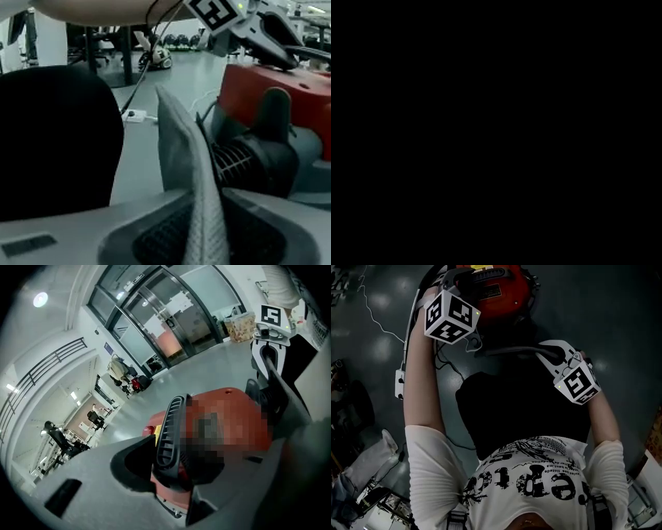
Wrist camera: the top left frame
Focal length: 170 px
Prompt: need distance the red vacuum cleaner at 304,103 to the spot at pixel 150,163
Answer in cm.
Response: 62 centimetres.

Prompt: Tell me the distance from the viewpoint to the red vacuum cleaner at 304,103. Answer in cm.
Response: 13 centimetres.

Prompt: Of the spot at pixel 168,56 and the spot at pixel 182,100, which has the smaller depth?
Response: The spot at pixel 182,100.

